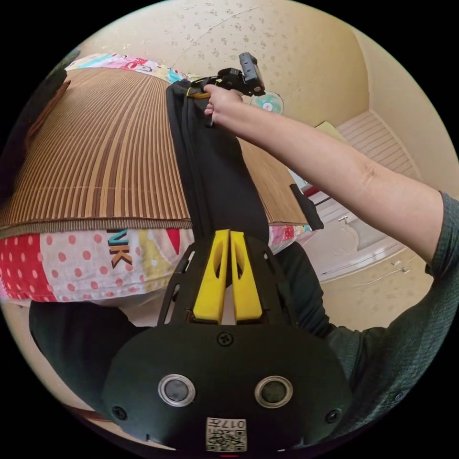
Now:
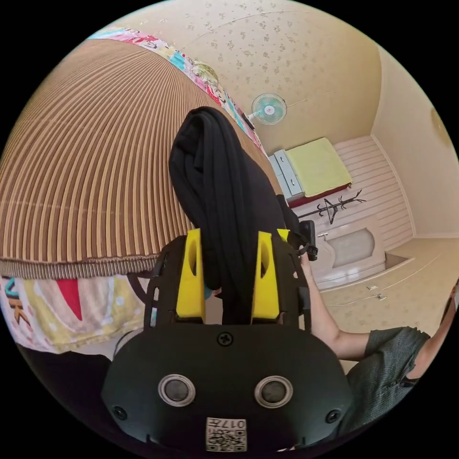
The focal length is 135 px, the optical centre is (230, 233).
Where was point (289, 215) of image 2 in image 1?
[305, 204]
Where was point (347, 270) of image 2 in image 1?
[374, 251]
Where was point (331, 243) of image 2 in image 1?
[352, 226]
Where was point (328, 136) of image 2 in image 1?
[329, 120]
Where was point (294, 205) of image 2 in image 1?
[311, 193]
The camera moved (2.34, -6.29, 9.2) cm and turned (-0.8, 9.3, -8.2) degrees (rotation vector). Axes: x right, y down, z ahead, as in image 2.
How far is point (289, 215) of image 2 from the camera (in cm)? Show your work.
Match in image 1: (305, 204)
Lens distortion: too large to triangulate
Depth ≈ 99.6 cm
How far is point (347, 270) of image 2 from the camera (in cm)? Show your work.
Match in image 1: (374, 251)
Lens distortion: too large to triangulate
Depth ≈ 198.6 cm
